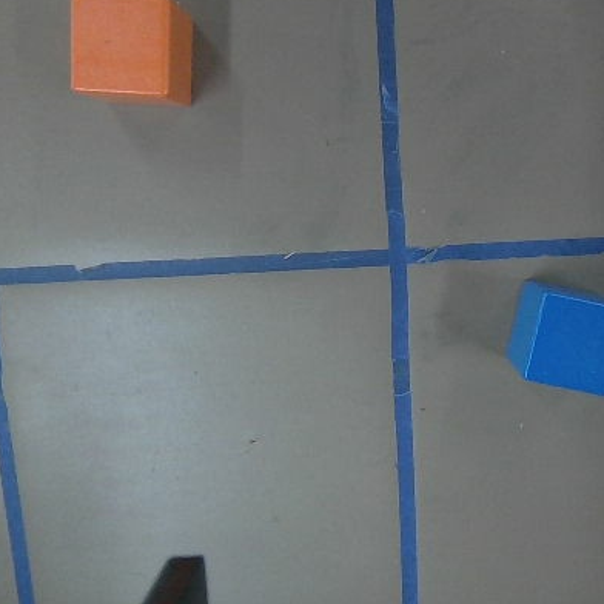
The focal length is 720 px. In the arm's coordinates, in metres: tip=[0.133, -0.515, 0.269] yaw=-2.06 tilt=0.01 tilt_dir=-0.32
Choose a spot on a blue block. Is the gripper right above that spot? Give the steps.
Blue block: pixel (567, 333)
Where the gripper would land: (388, 359)
Error right in the image ≈ 0.093 m
Error up in the image ≈ 0.020 m
Image right, in the arm's axes = (cos(yaw), sin(yaw)) = (cos(-2.06), sin(-2.06)) = (-0.470, -0.883)
Image up, in the arm's axes = (-sin(yaw), cos(yaw)) = (0.883, -0.470)
Move = error right × image right + error up × image up = 0.093 × (-0.470, -0.883) + 0.020 × (0.883, -0.470) = (-0.026, -0.092) m
New position = tip + move = (0.133, -0.515) + (-0.026, -0.092) = (0.107, -0.607) m
Length of the move = √((-0.026)² + (-0.092)²) = 0.096 m
Lined up (within 0.02 m)? 0.096 ≥ 0.02, so no
